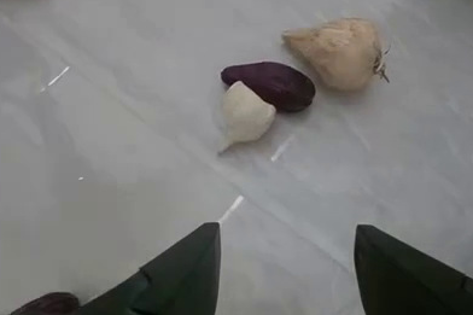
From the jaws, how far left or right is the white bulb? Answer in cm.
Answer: left 1.7 cm
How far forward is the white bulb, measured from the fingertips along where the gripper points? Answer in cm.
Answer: roughly 12.8 cm
